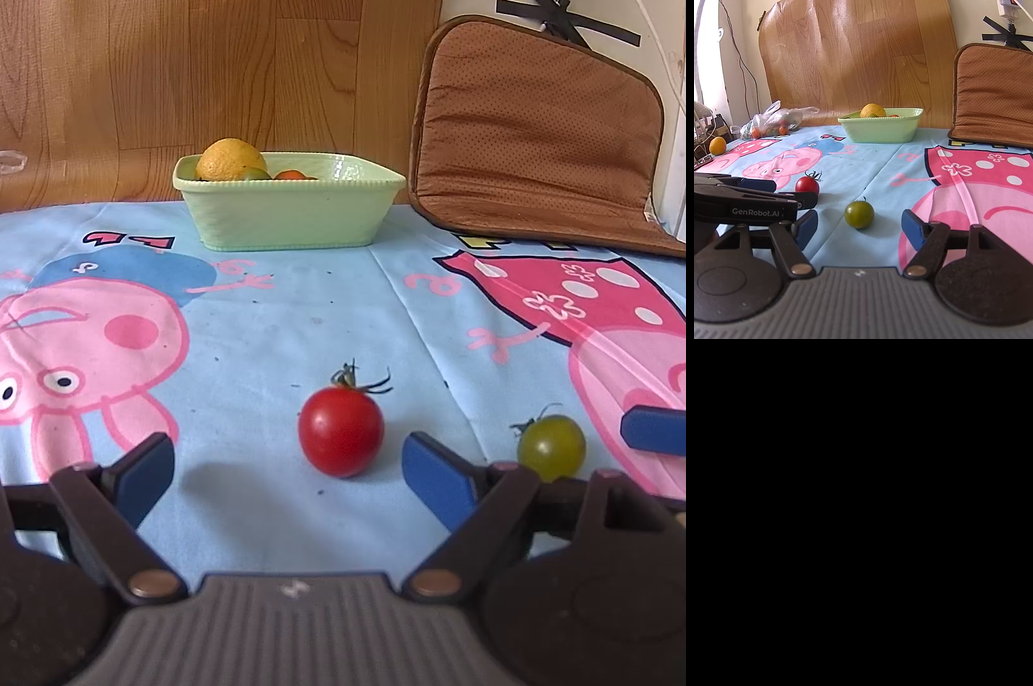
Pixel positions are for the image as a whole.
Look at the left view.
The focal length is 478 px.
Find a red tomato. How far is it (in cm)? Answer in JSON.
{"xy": [339, 431], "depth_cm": 14.9}
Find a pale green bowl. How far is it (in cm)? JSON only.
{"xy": [290, 209], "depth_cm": 31.7}
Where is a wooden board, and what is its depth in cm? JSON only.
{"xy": [149, 37], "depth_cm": 41.2}
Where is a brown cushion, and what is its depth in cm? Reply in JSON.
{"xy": [538, 140], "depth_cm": 48.2}
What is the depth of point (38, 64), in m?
0.41
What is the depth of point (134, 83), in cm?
44.2
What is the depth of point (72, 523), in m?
0.07
